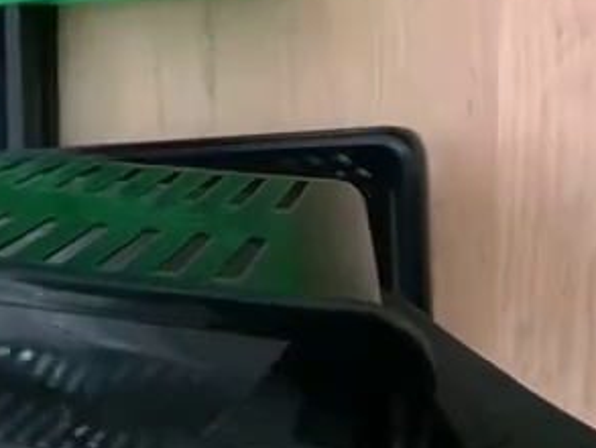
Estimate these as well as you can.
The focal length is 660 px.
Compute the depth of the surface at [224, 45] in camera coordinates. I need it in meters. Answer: 0.22 meters
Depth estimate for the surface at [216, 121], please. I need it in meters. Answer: 0.22 meters
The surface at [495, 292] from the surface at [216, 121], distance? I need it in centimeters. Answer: 10 centimeters
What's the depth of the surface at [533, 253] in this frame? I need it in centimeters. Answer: 19 centimeters
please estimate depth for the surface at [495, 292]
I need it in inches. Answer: 8 inches
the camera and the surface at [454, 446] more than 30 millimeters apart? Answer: Yes
